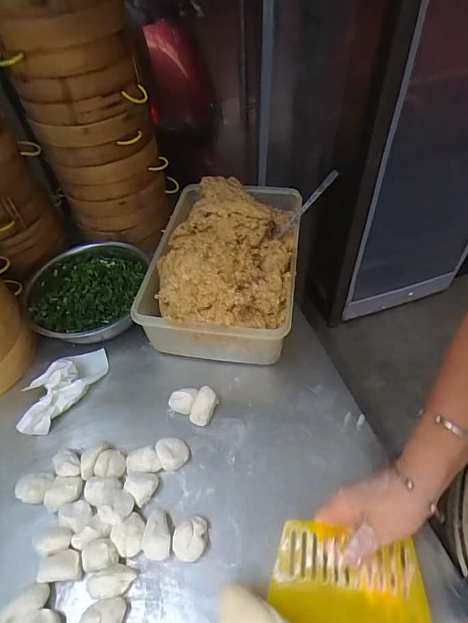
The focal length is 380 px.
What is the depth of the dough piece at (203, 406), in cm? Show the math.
Edges: (211, 388), (195, 425)
Real size ≈ 5.3 cm
Size in pixels = √((211 - 195)² + (425 - 388)²) = 40 px
Distance from the camera = focal length · real size / size in pixels = 380 · 5.3 / 40 = 50.4 cm
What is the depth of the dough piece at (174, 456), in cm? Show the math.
Edges: (155, 451), (190, 451)
Real size ≈ 4.3 cm
Size in pixels = 190 - 155 = 35 px
Distance from the camera = focal length · real size / size in pixels = 380 · 4.3 / 35 = 46.7 cm
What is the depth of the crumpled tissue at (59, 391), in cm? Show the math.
Edges: (103, 347), (20, 433)
Real size ≈ 16.3 cm
Size in pixels = √((103 - 20)² + (433 - 347)²) = 120 px
Distance from the camera = focal length · real size / size in pixels = 380 · 16.3 / 120 = 51.6 cm
